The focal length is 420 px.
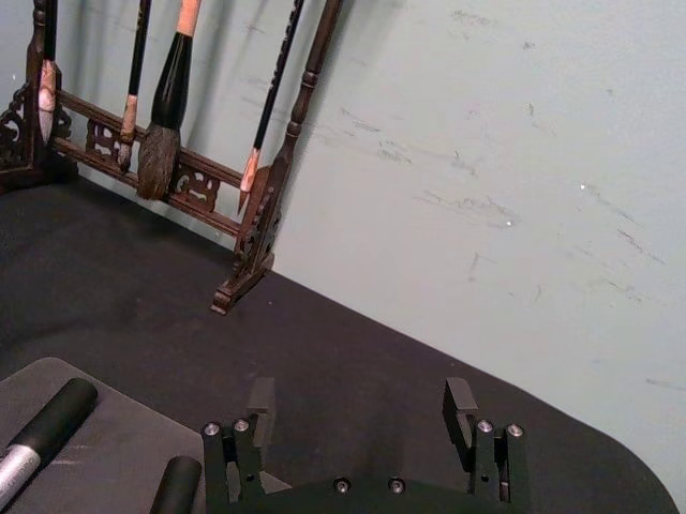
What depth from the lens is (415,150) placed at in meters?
0.367

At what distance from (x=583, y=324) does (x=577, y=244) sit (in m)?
0.078

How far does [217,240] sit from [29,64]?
0.227 meters

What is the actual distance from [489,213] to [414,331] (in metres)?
0.141

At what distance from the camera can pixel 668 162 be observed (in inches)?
12.41

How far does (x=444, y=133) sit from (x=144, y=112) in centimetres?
30.8

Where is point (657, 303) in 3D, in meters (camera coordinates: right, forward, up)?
(0.269, 0.354, -0.039)

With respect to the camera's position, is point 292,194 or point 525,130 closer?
point 525,130

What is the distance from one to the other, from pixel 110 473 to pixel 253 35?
13.86 inches

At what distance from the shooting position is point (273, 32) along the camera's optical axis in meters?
0.369

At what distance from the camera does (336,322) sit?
1.351 feet

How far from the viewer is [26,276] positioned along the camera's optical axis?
32.3 cm

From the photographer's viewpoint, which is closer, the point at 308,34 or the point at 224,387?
the point at 224,387

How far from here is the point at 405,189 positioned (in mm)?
382

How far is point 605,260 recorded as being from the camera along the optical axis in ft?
1.163

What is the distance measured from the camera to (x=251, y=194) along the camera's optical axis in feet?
1.191

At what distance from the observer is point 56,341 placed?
0.281 meters

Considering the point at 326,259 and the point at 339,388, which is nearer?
the point at 339,388

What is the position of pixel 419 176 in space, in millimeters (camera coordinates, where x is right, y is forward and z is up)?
(70, 375, 72)

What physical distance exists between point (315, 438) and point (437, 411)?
0.118 meters

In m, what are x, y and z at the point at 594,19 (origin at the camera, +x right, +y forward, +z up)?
(0.181, 0.298, 0.169)
